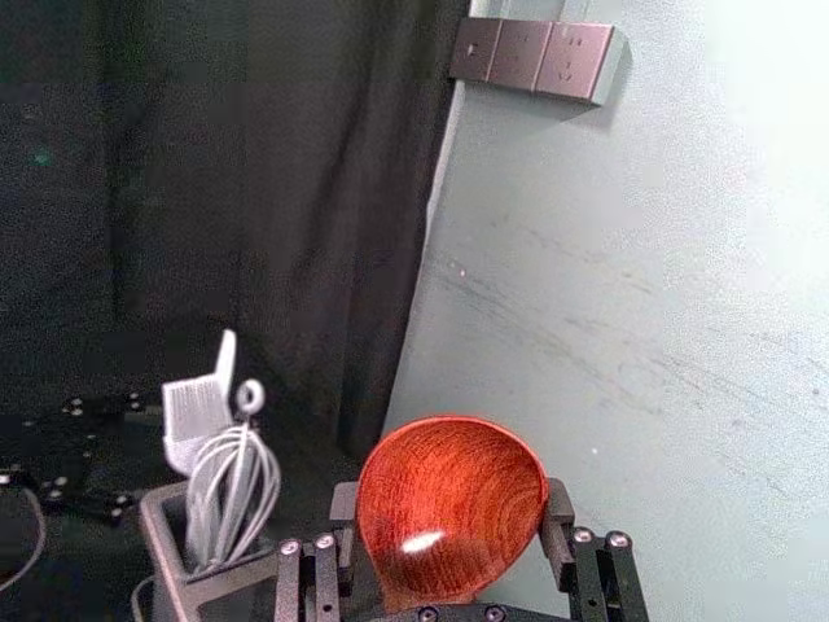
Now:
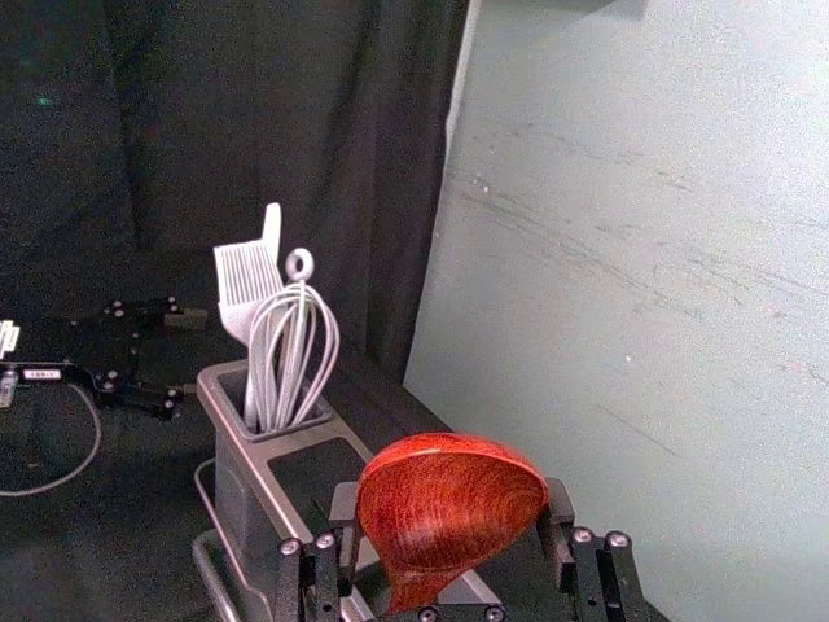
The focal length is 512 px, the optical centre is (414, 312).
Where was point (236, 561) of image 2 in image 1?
out of view
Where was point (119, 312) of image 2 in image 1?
[78, 411]
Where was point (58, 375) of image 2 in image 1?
[6, 480]
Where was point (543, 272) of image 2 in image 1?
[515, 358]
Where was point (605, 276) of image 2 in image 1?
[574, 368]
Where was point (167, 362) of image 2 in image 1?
[129, 444]
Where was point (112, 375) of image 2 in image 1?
[60, 482]
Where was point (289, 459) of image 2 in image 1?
[221, 602]
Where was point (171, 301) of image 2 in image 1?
[133, 397]
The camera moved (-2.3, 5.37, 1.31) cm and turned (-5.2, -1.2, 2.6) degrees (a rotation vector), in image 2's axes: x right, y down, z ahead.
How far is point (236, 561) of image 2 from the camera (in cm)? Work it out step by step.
Same point in image 1: out of view, so can't triangulate
Depth by eye ≈ 29.1 cm
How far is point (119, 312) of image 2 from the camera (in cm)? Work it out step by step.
Same point in image 1: (78, 411)
Lens distortion: small
With the camera's turn undone = (78, 411) rotated by (5.2, 1.2, -2.6) degrees = (101, 377)
Shift in y = 377 - 312 = 65 px
Pixels from centre = 377 - 312 = 65 px
Depth = (focal length · move down - pixels from centre · move ahead) / shift = (512 · 5.37 - 65 · 1.31) / 65 = (2749.44 - 85.15) / 65 = 2664.29 / 65 = 41.0 cm
